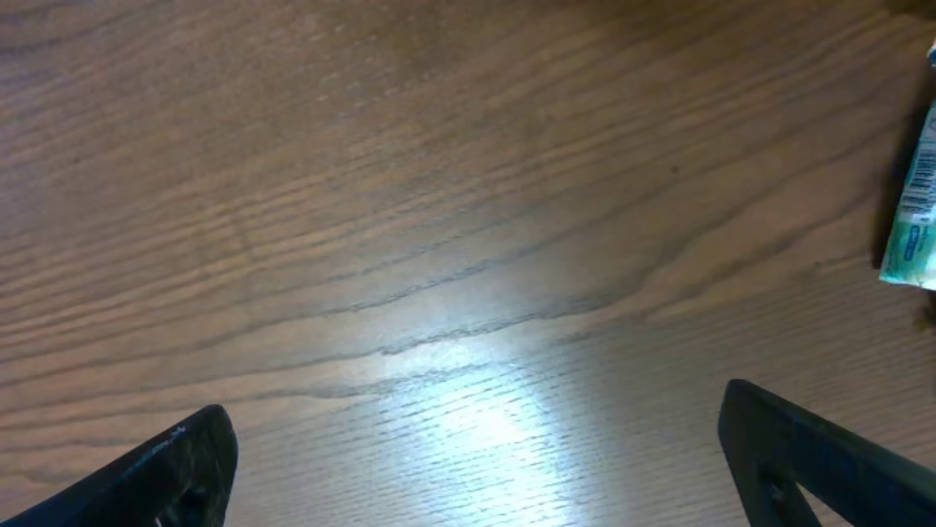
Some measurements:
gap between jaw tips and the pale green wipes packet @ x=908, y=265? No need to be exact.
approximately 215 mm
